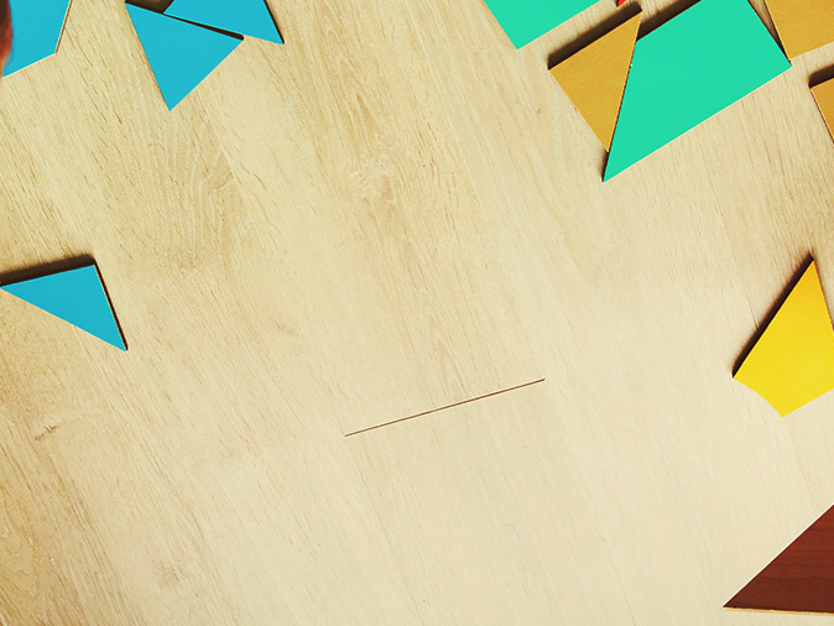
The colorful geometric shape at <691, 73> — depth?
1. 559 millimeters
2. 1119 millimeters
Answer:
1.
